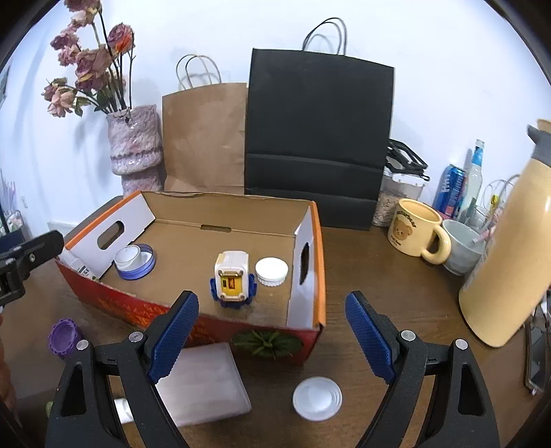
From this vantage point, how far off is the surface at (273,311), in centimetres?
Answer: 22.6 centimetres
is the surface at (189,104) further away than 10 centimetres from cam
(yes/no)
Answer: Yes
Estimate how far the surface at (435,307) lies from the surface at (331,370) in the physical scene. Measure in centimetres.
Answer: 18.7 centimetres
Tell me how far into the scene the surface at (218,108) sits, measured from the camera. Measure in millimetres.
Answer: 348 millimetres
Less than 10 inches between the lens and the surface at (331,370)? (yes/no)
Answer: Yes
